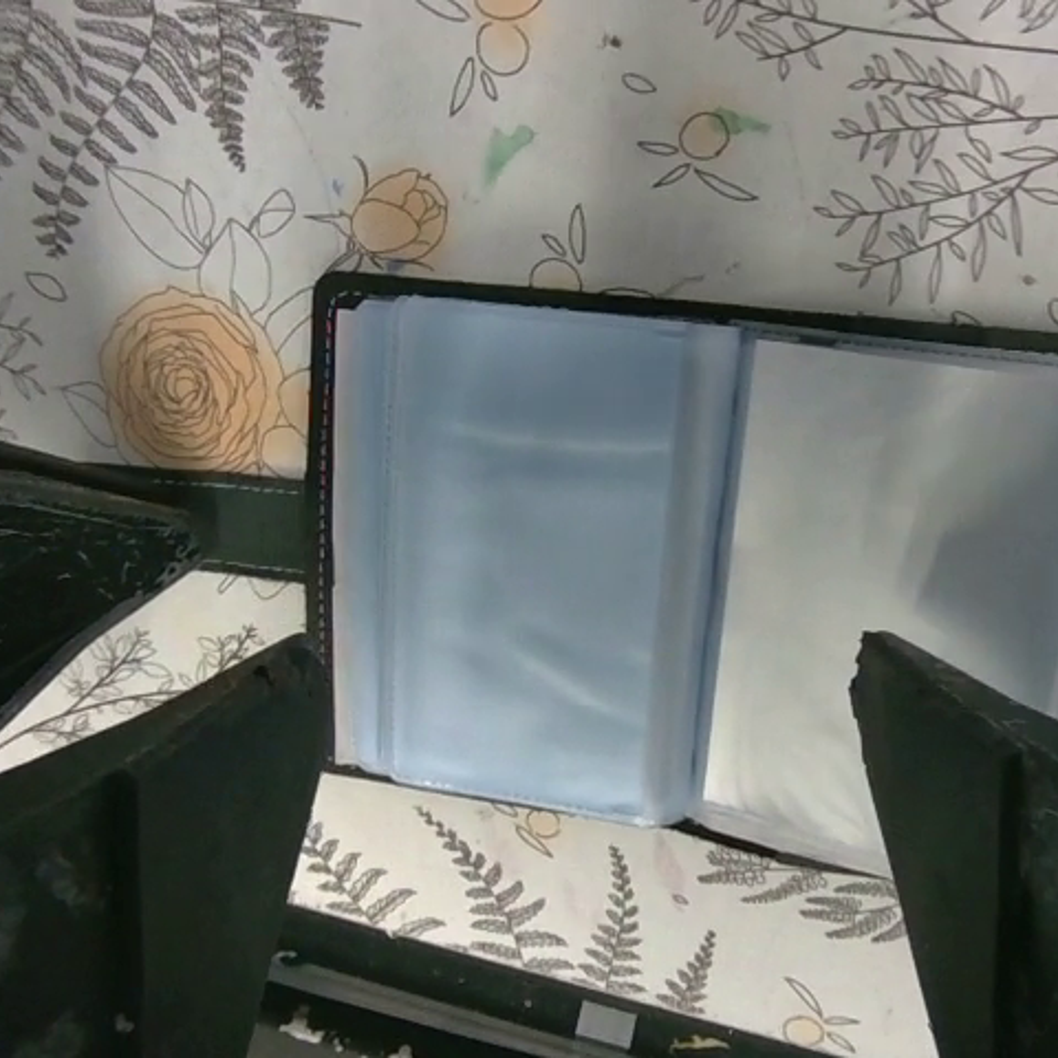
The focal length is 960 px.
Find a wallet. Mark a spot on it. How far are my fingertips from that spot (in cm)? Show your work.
Where the fingertips would meet: at (590, 657), depth ≈ 14.9 cm
Wallet: at (646, 490), depth ≈ 17.0 cm
Forward = object depth - fingertip depth = 17.0 - 14.9 = 2.1 cm
Right of the fingertips ≈ 1.0 cm
Down from the fingertips ≈ -2.7 cm
Total distance = √(forward² + right² + down²) = √(2.1² + 1.0² + (-2.7)²) = 3.6 cm
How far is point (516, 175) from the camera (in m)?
0.173
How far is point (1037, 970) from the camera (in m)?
0.090
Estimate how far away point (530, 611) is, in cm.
17.9
